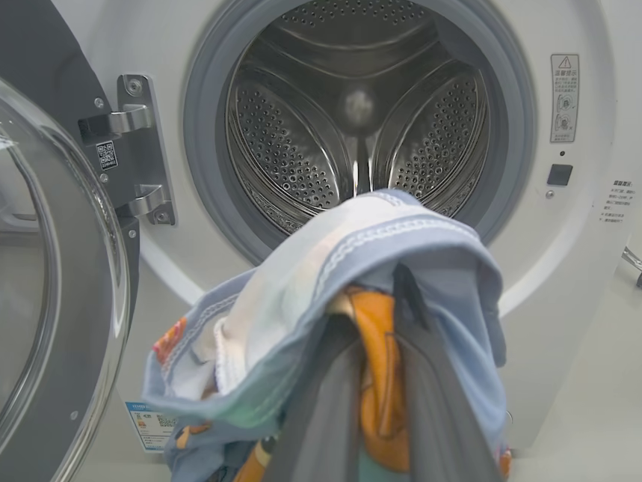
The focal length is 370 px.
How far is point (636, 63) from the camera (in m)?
0.304
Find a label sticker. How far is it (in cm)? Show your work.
Location: (563, 61)
Edge pixels: (564, 142), (565, 54)
Span in the image = √((565 − 564)² + (142 − 54)²) = 88 px
Real span ≈ 8.0 cm
Distance = focal length × real span ÷ span in the image = 370 × 8.0 ÷ 88 = 33.6 cm
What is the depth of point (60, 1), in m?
0.261
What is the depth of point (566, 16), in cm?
29.8
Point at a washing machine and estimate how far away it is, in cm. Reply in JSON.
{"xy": [161, 95], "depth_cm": 31.0}
